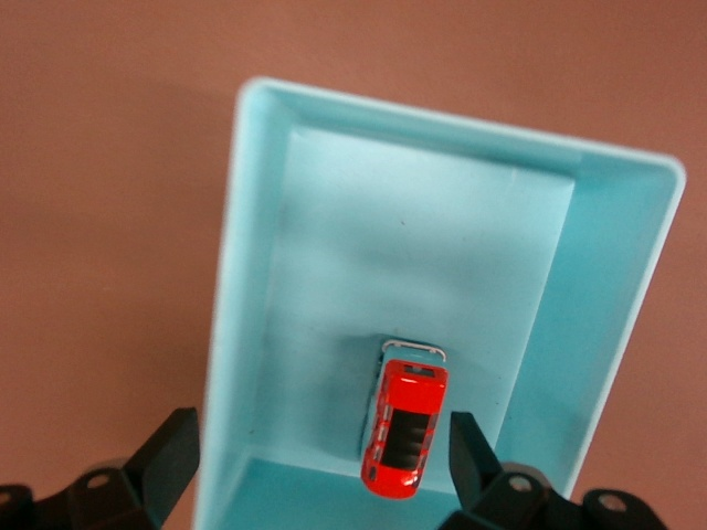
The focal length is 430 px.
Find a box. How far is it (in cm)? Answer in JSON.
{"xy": [256, 276], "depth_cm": 31.3}
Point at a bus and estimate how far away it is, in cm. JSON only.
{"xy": [405, 430], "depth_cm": 31.5}
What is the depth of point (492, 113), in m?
0.315
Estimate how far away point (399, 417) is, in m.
0.313
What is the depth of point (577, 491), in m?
0.386
